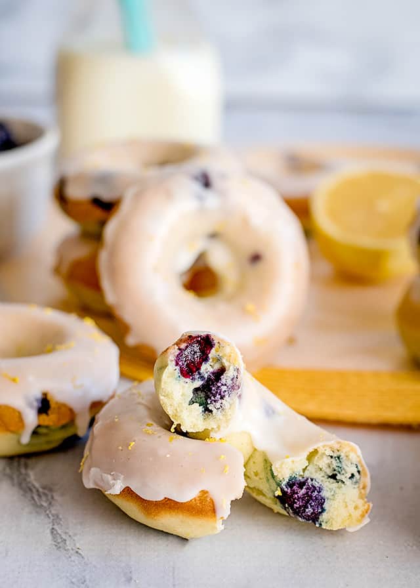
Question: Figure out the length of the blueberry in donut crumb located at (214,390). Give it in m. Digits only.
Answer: 0.016

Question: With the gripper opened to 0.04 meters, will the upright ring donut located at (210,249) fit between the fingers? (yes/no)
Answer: no

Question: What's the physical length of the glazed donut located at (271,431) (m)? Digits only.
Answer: 0.075

